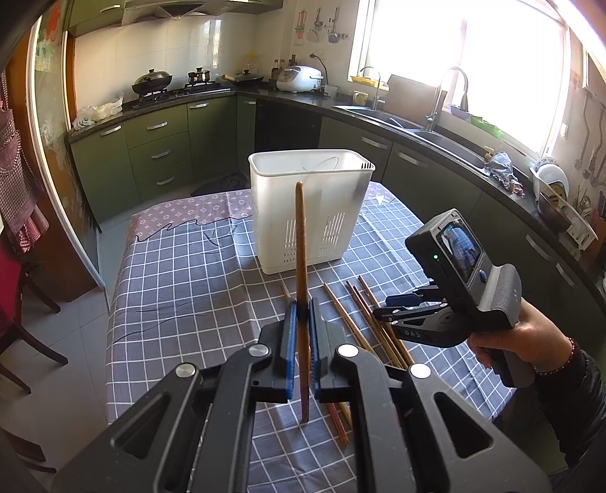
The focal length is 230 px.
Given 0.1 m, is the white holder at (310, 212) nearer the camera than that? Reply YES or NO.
NO

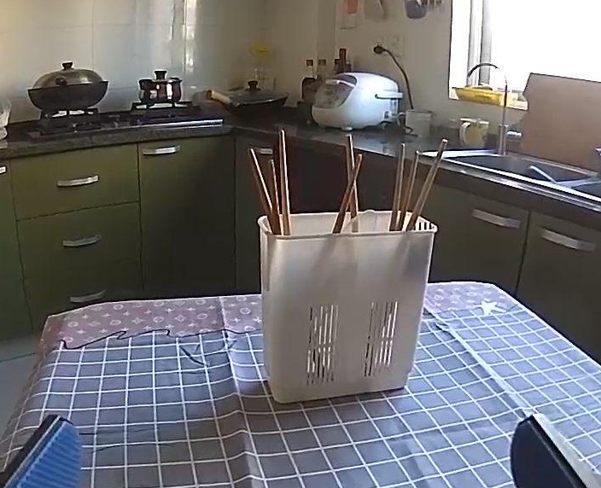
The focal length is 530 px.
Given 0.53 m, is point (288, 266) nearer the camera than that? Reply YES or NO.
YES

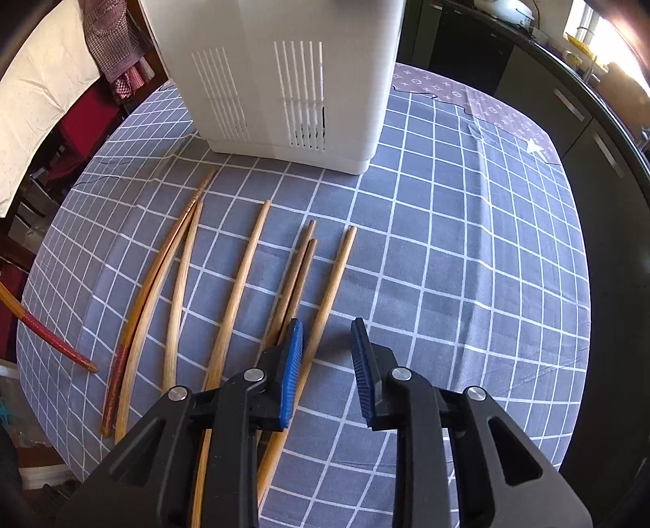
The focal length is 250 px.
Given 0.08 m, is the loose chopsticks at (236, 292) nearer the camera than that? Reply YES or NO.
NO

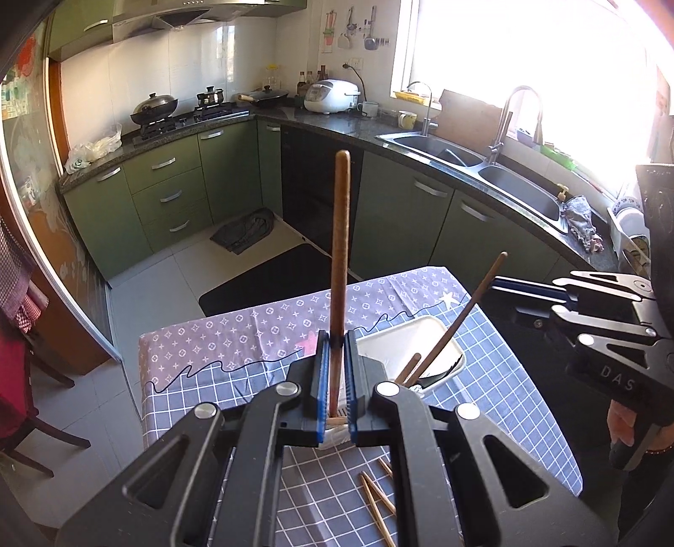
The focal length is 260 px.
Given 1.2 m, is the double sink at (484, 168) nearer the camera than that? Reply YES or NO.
YES

